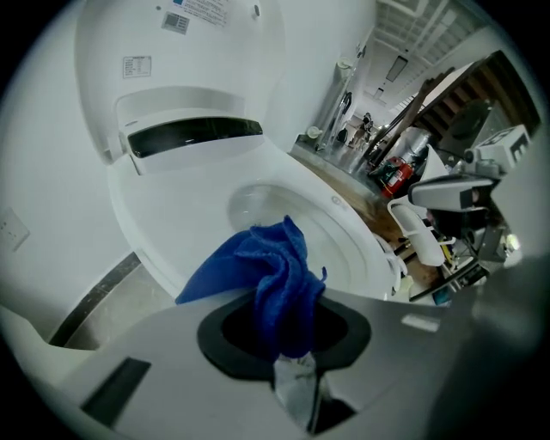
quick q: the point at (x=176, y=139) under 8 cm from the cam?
no

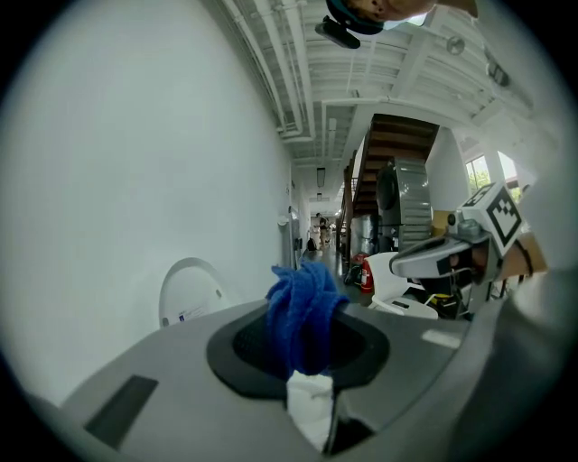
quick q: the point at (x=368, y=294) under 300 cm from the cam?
yes

